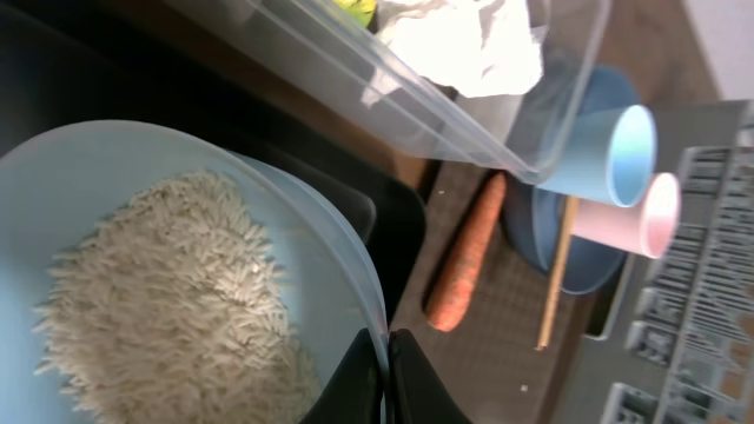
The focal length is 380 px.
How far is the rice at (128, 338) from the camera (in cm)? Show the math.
True size: about 7.1 cm
Edge pixels: (38, 371), (277, 284)
Size in pixels = sqrt((277 - 38)^2 + (371 - 284)^2) = 254 px
Distance from the camera = focal length * true size / size in pixels = 380 * 7.1 / 254 = 10.6 cm
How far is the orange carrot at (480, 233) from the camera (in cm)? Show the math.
True size: about 12.8 cm
Edge pixels: (436, 328), (505, 183)
Size in pixels = sqrt((505 - 436)^2 + (328 - 183)^2) = 161 px
Distance from the camera = focal length * true size / size in pixels = 380 * 12.8 / 161 = 30.2 cm
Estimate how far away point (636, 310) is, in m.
0.421
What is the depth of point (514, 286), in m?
0.366
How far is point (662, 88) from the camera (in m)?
0.518
